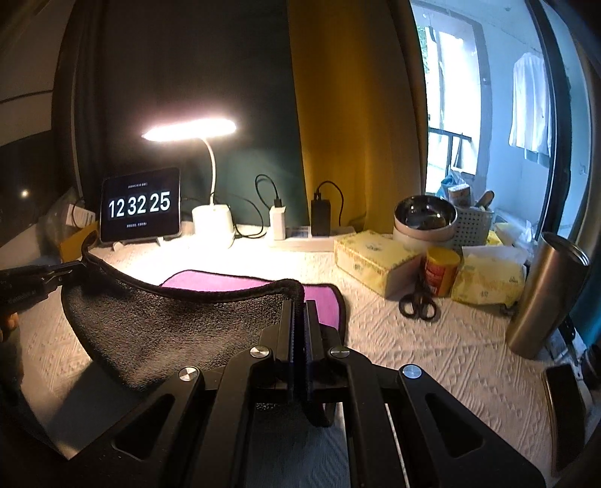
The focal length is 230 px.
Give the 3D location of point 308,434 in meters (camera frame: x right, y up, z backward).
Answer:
(0.010, -0.167, -0.154)

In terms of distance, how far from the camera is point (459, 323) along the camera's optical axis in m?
0.254

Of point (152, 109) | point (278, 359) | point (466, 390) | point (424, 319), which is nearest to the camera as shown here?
point (278, 359)

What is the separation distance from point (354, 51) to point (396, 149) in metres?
0.215

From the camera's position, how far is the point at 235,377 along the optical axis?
0.204ft

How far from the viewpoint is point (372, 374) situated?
6.4cm

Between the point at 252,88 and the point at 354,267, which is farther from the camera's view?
the point at 252,88

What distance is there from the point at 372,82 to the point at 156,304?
1.524 feet

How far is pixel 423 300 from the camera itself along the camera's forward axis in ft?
1.001

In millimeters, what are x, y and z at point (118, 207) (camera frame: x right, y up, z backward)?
(-470, 98, -469)

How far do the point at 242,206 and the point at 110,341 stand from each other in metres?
0.434

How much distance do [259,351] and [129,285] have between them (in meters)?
0.184

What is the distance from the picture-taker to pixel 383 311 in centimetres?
29.9

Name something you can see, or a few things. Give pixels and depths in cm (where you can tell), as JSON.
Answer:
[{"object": "lit white desk lamp", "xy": [212, 222], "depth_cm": 48.4}, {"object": "yellow tissue box", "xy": [371, 258], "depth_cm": 33.1}, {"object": "tablet", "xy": [140, 204], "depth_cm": 48.6}, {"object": "steel tumbler", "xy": [544, 296]}, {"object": "steel bowl", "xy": [424, 217], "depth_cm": 38.5}, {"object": "power strip", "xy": [308, 240], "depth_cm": 45.7}]

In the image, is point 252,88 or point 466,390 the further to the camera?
point 252,88

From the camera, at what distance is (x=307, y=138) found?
44.8 centimetres

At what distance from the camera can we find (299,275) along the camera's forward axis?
39.0cm

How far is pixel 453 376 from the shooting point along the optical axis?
0.602 feet
